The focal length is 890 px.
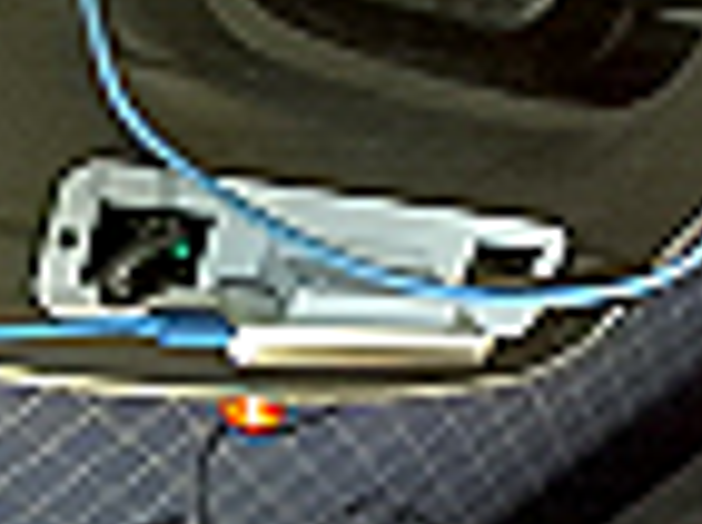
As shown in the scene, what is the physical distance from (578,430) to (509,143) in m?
0.891

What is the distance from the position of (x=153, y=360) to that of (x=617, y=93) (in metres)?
0.191

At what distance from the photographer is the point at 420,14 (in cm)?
32.7

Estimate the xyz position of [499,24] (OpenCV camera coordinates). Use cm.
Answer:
(5.9, -9.5, 35.4)

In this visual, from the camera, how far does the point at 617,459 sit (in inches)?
49.23

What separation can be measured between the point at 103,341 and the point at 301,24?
0.380 feet

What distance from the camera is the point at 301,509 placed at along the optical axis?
96.4cm

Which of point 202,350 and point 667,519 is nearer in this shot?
point 202,350

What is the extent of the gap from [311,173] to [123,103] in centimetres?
8.0

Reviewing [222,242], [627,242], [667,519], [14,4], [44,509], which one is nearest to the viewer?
[14,4]

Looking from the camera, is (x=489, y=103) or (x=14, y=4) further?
(x=489, y=103)

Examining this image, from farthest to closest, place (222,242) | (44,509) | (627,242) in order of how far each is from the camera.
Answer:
(44,509) → (627,242) → (222,242)

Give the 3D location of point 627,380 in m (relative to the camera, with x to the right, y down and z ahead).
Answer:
(0.345, 0.147, 1.141)

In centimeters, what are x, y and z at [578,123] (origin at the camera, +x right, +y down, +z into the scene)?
(7.9, -4.8, 31.2)

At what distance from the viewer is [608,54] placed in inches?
13.48

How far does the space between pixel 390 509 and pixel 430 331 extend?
30.62 inches

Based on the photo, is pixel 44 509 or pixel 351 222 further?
pixel 44 509

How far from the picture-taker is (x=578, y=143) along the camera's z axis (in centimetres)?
34.8

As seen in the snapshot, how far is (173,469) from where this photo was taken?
83.3 cm

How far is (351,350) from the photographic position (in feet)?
0.989

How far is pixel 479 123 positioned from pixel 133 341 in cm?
14.1

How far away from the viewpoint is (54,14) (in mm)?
228

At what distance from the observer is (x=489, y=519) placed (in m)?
1.170
